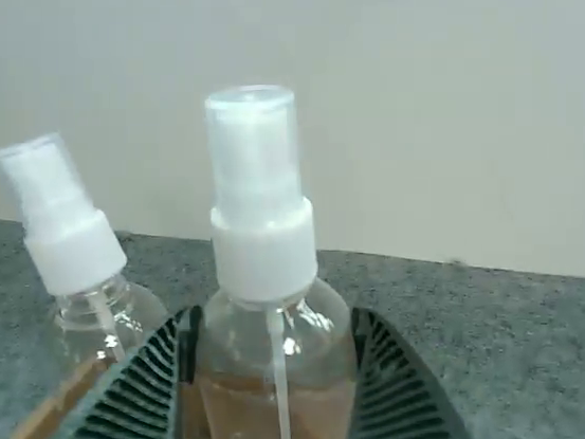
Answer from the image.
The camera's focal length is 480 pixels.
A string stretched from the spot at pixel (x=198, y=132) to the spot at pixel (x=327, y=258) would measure 119 millimeters.
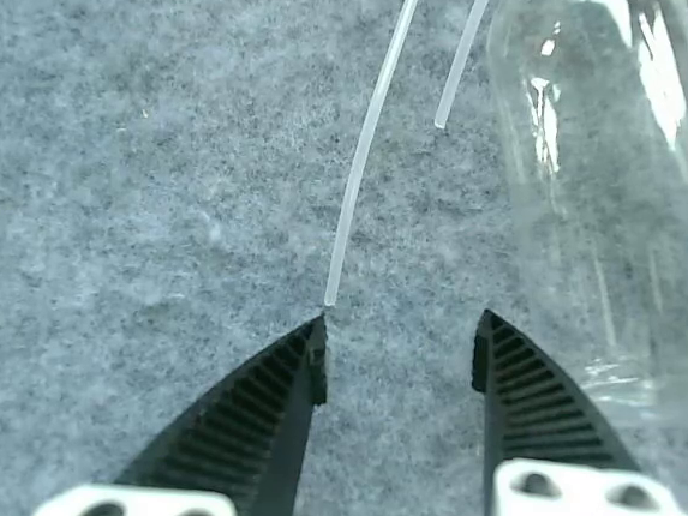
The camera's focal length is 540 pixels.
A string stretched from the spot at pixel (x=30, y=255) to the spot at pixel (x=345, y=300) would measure 84 millimeters.
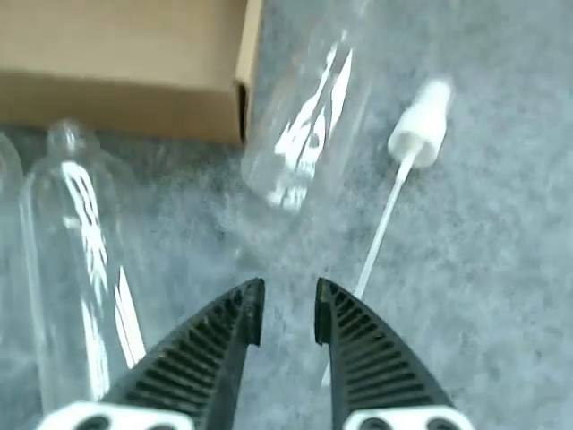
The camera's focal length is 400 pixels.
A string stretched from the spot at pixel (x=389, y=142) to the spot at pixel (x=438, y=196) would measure 34 millimeters.
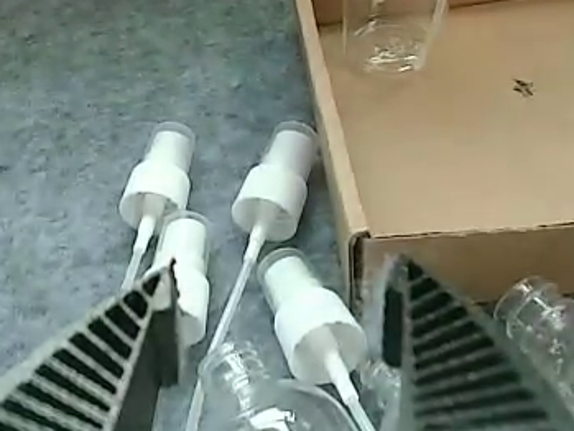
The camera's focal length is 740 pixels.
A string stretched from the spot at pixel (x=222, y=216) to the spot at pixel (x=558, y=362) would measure 118 millimeters.
